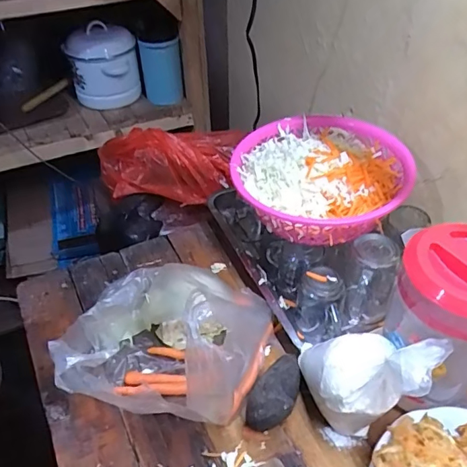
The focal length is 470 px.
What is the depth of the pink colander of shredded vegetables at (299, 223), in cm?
71.6
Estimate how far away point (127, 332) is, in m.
0.563
